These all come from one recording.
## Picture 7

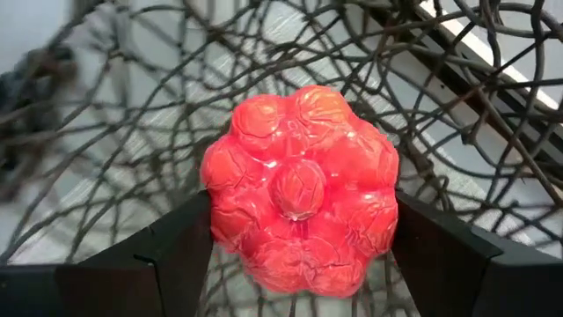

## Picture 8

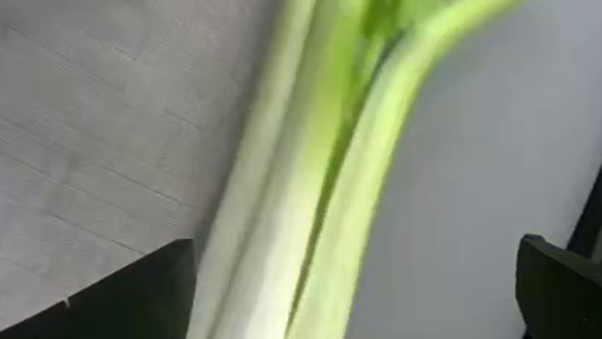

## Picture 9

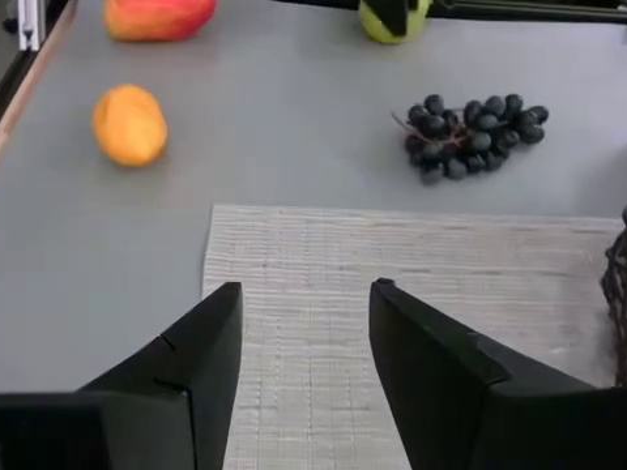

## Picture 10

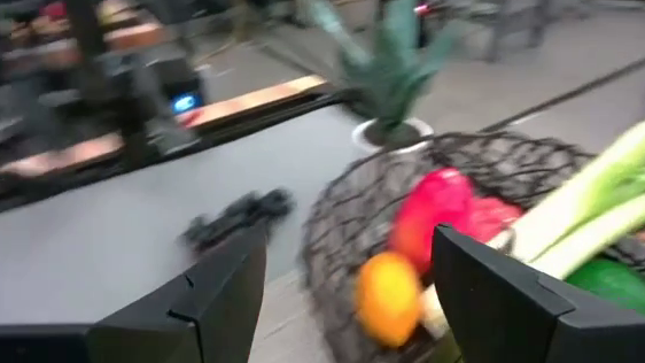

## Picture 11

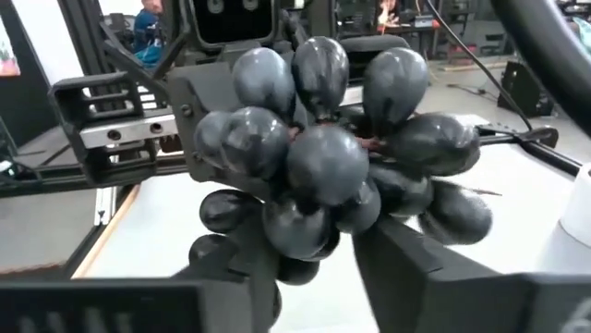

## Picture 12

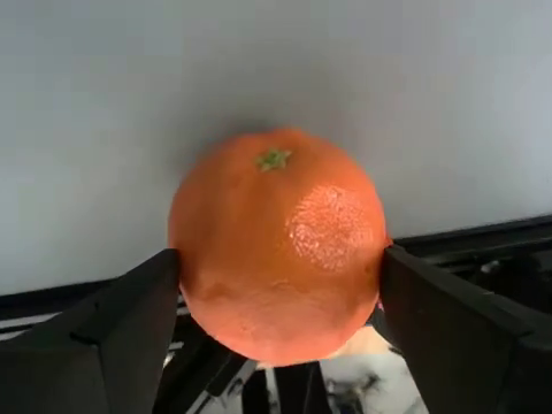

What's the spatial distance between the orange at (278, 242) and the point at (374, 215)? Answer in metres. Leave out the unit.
0.029
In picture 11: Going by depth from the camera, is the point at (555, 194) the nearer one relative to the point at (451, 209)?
No
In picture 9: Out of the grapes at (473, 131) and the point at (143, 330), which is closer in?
point at (143, 330)
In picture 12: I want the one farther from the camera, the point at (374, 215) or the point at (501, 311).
point at (374, 215)
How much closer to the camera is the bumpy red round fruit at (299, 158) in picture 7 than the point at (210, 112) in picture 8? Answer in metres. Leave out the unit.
0.110
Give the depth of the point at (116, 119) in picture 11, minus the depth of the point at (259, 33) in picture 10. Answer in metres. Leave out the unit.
-3.962
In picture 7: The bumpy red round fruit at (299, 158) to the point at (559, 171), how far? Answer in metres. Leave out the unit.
0.173
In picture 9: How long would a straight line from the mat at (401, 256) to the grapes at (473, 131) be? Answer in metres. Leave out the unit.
0.132
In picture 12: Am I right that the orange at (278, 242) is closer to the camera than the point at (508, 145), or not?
Yes
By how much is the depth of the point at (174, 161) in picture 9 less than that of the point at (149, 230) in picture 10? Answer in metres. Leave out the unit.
0.121
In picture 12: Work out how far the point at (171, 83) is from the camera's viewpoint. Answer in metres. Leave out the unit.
0.108
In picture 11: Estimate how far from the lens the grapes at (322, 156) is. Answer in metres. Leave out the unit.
0.077
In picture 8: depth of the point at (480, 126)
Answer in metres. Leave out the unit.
0.226
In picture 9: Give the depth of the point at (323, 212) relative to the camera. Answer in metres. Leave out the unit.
0.342
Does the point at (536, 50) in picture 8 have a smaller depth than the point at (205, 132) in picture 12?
No
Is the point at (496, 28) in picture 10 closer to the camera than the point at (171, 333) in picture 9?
No
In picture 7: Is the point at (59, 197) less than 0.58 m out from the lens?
Yes
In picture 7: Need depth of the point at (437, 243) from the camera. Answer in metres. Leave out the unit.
0.075
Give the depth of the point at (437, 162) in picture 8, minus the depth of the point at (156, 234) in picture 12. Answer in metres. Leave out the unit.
0.068
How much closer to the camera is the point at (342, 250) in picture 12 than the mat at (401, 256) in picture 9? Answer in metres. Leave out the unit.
0.233
